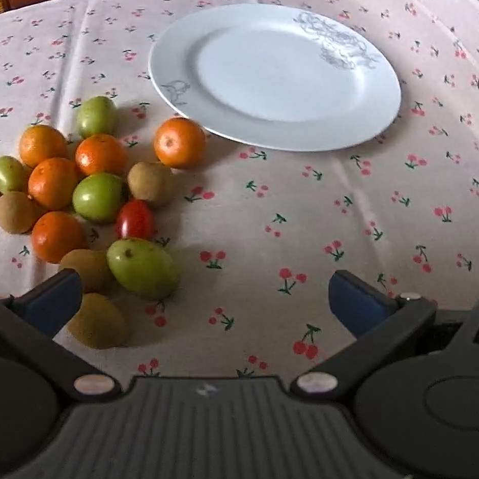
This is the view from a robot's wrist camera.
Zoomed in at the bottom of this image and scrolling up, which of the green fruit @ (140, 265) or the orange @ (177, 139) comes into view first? the green fruit
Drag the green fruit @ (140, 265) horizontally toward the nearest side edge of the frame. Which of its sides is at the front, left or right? left
